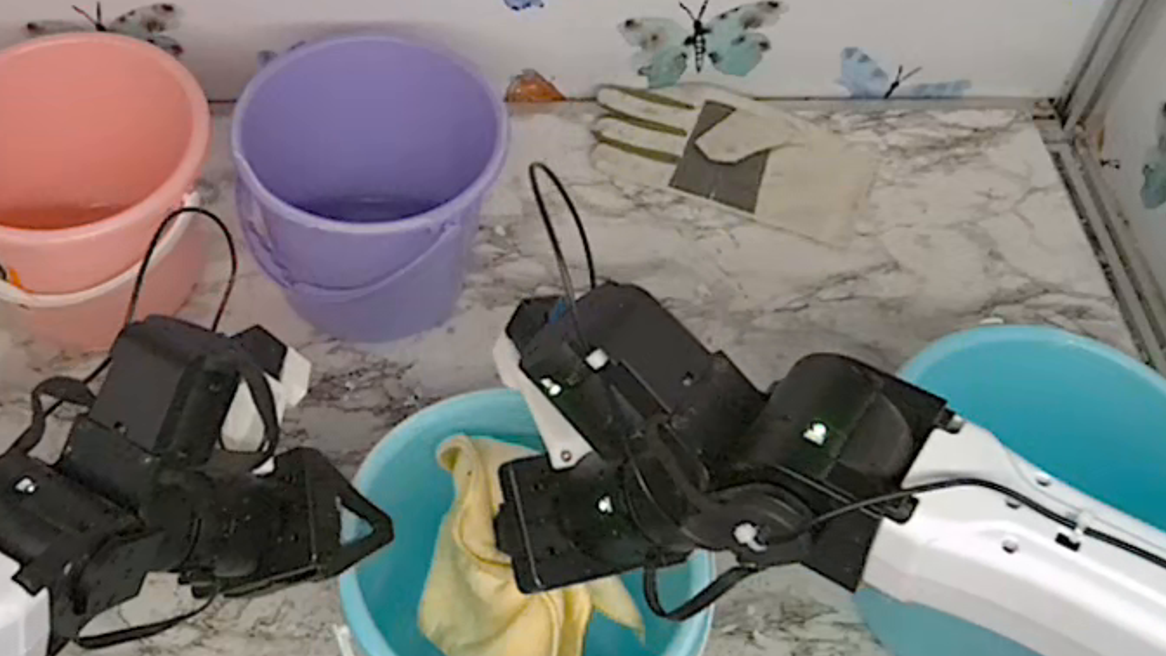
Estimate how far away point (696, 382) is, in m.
0.565
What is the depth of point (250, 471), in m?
0.721
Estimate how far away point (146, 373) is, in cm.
62.1
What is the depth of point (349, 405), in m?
1.034
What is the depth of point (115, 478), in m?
0.619
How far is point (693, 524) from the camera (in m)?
0.541
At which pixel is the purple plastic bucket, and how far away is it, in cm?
(366, 216), 91.6 cm
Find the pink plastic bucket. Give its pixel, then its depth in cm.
(72, 167), 95.8 cm
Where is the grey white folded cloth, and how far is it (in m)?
(740, 146), 1.197 m
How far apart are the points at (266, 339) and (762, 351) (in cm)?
48.3
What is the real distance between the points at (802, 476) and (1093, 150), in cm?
93.7
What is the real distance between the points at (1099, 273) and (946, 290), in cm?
14.2
